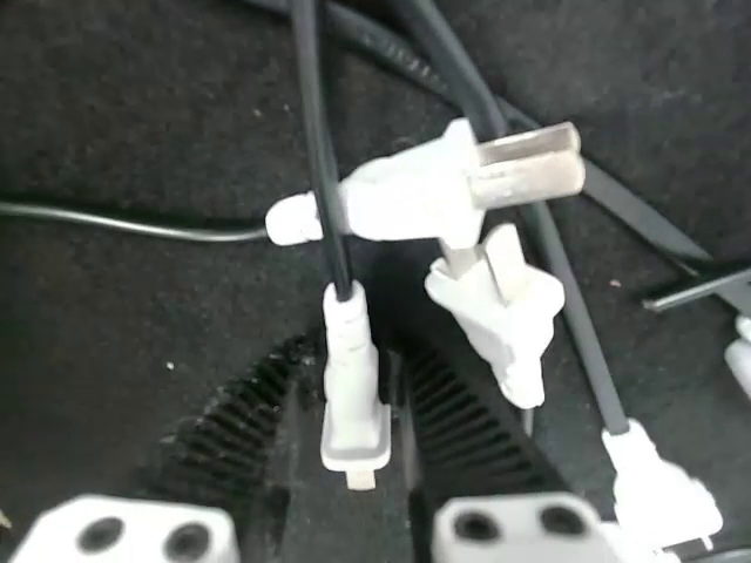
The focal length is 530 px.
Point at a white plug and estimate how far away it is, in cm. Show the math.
Location: (665, 509)
Endpoints: (621, 524), (678, 465)
Span in pixels = √((678 - 621)² + (524 - 465)²) = 82 px
Physical span ≈ 2.2 cm
Depth = focal length × physical span / span in pixels = 530 × 2.2 / 82 = 14.2 cm
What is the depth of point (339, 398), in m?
0.115
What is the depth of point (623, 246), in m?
0.105
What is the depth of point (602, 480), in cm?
14.8
